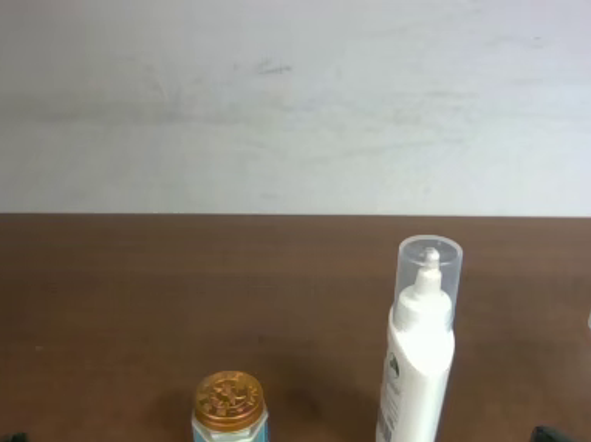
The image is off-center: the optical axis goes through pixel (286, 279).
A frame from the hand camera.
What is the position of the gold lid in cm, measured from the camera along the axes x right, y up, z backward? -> -3.0, -6.9, -27.3
